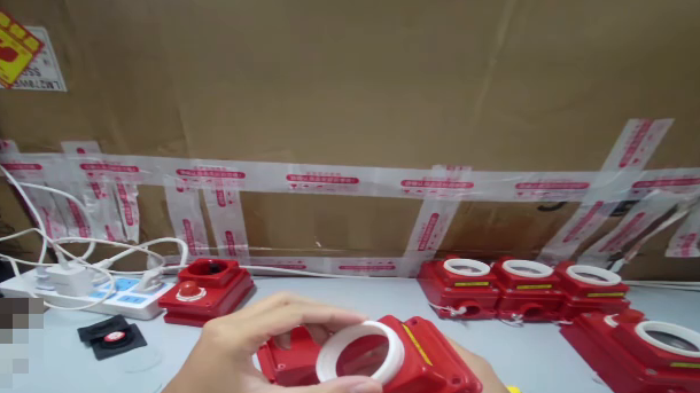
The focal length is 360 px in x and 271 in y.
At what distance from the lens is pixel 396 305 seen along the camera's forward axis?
0.451 m

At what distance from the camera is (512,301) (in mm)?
426

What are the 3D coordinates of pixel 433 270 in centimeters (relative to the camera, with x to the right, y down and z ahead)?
(11.1, 12.6, 47.4)

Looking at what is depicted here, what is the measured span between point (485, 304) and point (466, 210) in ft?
0.504

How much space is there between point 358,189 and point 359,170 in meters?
0.028

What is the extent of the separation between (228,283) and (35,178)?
12.15 inches

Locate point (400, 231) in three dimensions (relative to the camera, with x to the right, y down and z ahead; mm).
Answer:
(66, 60, 490)

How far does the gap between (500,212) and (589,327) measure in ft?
0.645

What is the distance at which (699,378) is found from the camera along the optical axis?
289 mm

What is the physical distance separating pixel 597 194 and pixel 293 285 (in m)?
0.400

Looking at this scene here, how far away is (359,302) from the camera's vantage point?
0.455 metres

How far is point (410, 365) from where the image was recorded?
0.156 meters

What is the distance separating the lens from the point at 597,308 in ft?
1.387

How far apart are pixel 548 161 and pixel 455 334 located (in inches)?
10.75

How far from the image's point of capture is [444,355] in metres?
0.172

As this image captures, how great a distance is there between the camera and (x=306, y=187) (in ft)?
1.462

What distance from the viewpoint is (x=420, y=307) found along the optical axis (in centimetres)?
45.1

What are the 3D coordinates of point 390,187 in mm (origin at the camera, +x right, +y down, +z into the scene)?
(46, -11, 450)
